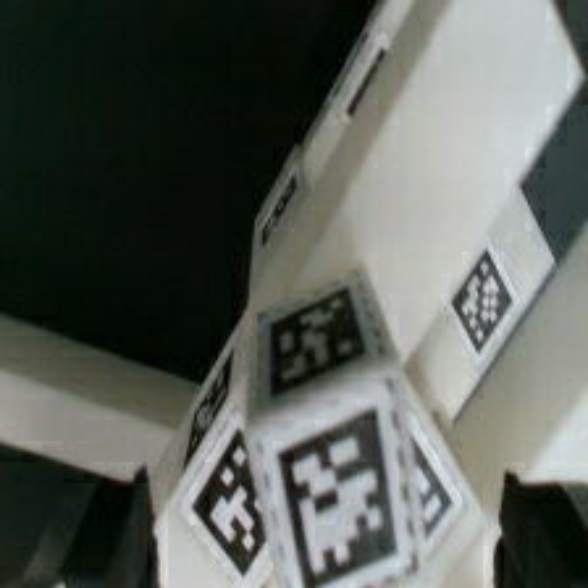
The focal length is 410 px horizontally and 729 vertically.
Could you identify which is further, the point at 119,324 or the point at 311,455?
the point at 119,324

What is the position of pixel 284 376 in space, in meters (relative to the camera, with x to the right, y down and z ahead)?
(-0.003, 0.011, 0.090)

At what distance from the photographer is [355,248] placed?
0.364 feet

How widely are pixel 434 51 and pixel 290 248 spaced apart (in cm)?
5.1

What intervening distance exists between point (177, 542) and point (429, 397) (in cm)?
12.7

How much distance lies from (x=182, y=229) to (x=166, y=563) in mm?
103

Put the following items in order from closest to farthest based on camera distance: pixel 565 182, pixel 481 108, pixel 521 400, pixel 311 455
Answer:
pixel 311 455, pixel 481 108, pixel 521 400, pixel 565 182

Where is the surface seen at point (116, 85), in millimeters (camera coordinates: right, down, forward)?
(-84, -53, 192)

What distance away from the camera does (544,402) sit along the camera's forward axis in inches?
5.17

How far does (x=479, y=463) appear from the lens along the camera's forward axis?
0.141 metres

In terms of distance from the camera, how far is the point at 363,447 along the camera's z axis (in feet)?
0.277

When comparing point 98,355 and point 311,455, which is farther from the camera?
point 98,355

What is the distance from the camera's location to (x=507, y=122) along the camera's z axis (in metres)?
0.107

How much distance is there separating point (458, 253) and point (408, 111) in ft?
0.087

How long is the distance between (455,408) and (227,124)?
0.445ft

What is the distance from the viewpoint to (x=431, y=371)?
7.96 inches

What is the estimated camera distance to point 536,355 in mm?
141

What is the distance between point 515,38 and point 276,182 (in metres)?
0.118

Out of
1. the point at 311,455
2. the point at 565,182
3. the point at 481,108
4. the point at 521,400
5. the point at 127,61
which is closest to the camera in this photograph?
the point at 311,455

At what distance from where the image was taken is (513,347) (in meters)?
0.151

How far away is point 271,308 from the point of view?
0.364 feet

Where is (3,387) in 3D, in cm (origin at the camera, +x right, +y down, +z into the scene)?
(-13.0, 2.4, 18.4)

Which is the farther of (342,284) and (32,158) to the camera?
(32,158)
